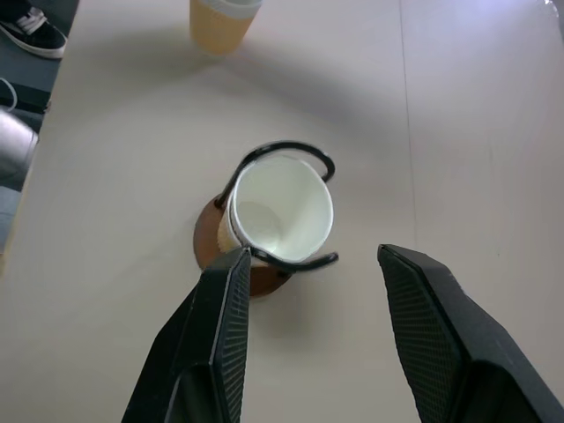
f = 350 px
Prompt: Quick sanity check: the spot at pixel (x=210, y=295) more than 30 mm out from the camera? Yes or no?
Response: yes

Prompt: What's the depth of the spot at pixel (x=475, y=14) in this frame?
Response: 603 mm from the camera.

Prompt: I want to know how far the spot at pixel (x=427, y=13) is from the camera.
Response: I'd say 551 mm.

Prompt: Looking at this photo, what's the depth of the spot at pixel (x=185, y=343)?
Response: Close to 63 mm.

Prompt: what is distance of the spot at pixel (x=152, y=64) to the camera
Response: Its depth is about 351 mm.

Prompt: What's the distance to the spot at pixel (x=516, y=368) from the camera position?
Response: Roughly 57 mm.

